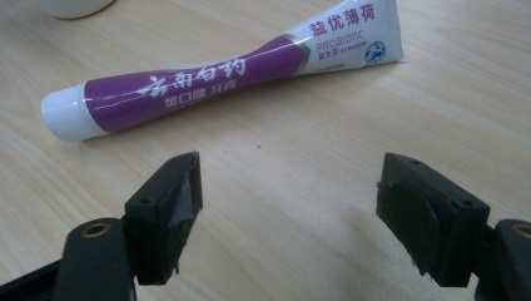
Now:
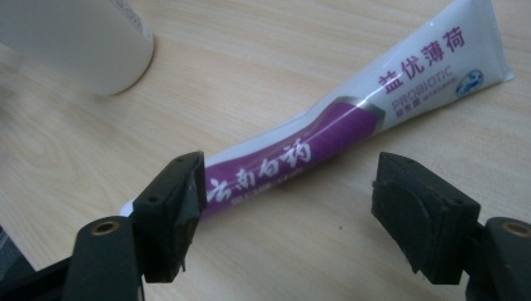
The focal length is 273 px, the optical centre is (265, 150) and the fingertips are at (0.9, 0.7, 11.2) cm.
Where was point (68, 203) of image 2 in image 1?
out of view
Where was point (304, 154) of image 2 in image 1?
[240, 67]
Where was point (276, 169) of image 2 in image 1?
[212, 75]
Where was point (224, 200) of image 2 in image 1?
[159, 96]
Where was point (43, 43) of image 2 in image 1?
out of view
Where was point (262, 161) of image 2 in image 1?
[200, 69]
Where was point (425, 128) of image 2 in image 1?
[339, 83]
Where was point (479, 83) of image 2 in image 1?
[382, 55]
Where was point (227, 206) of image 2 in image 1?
[159, 105]
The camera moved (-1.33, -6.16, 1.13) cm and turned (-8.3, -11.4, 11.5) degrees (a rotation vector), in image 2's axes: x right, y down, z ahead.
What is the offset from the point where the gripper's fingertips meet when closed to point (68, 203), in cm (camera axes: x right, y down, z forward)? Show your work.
Same point in image 1: out of view, so can't triangulate
Estimated depth ≈ 20.1 cm
Right of the camera = (x - centre x) * depth / focal length = (68 - 265) * 20.1 / 273 = -14.5 cm
Down from the camera = (y - centre y) * depth / focal length = (203 - 150) * 20.1 / 273 = 3.9 cm
From the fingertips = (right, down, depth) - fingertips = (-14.5, 3.9, 20.1) - (0.9, 0.7, 11.2) = (-15.4, 3.2, 8.9) cm
Between the fingers? no
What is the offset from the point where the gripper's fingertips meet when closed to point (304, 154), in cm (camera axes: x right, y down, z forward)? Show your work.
Same point in image 1: (240, 67)
Lens distortion: small
With the camera's turn undone = (240, 67) rotated by (8.3, 11.4, -11.5) degrees = (273, 24)
Parallax in y = 24 - 154 = -130 px
Pixels from centre = 24 - 150 = -126 px
Depth = (focal length * move down - pixels from centre * move ahead) / parallax = (273 * (-6.16) - (-126) * 1.13) / (-130) = (-1681.68 - (-142.38)) / (-130) = -1539.3 / (-130) = 11.8 cm
Right of the camera = (x - centre x) * depth / focal length = (304 - 265) * 11.8 / 273 = 1.7 cm
Down from the camera = (y - centre y) * depth / focal length = (154 - 150) * 11.8 / 273 = 0.2 cm
From the fingertips = (right, down, depth) - fingertips = (1.7, 0.2, 11.8) - (0.9, 0.7, 11.2) = (0.8, -0.5, 0.6) cm
Between the fingers? maybe
